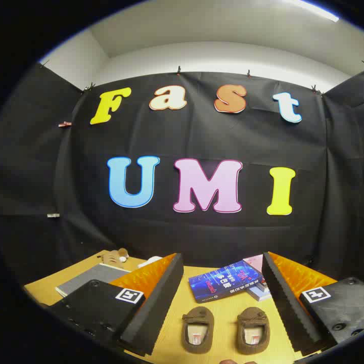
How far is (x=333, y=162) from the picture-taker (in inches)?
29.79

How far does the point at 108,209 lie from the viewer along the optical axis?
97.5cm

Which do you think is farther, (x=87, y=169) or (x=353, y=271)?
(x=87, y=169)

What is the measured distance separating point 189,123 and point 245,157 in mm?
401

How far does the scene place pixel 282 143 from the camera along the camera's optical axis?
33.46 inches

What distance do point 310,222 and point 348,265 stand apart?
1.461 feet

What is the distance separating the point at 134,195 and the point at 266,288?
2.753 ft

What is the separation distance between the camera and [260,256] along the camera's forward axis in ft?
2.185

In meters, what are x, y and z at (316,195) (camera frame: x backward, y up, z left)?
(-0.795, -0.096, -0.843)

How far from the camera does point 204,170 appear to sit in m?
0.889

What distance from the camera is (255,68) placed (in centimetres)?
96.6

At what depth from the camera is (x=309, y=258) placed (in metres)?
0.769

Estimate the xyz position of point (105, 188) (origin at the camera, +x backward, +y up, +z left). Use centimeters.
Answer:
(-97.9, -4.2, 49.1)

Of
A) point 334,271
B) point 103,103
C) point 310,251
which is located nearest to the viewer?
point 334,271

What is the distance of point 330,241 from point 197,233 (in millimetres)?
862

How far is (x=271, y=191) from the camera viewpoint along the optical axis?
0.837m

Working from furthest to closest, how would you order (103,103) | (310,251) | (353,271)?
(103,103) → (310,251) → (353,271)

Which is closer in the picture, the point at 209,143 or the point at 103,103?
the point at 209,143

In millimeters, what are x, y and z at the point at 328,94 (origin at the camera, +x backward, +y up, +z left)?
(-741, 850, -1070)

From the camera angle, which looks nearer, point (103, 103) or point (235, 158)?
point (235, 158)

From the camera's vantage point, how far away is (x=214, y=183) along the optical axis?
0.876 m

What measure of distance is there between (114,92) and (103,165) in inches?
26.66

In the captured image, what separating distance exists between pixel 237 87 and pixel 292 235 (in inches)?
47.29
